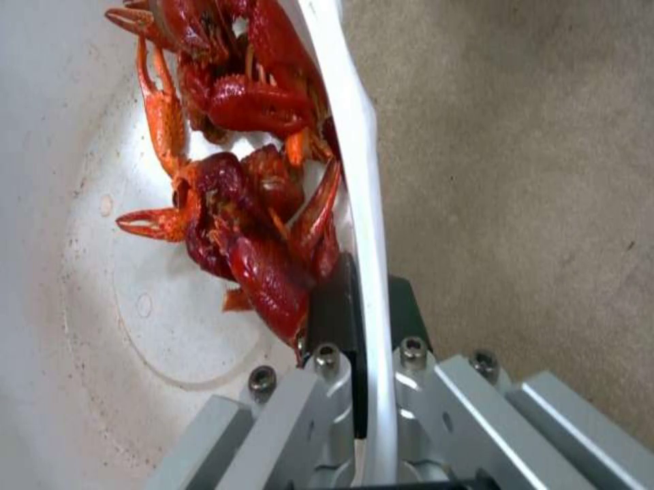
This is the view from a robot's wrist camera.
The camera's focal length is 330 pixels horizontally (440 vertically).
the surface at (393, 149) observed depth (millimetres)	774
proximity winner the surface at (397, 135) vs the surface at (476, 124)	surface at (476, 124)
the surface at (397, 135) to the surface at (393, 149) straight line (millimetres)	26
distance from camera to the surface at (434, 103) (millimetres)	708
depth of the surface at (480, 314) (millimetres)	680
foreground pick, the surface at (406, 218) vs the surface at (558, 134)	surface at (558, 134)
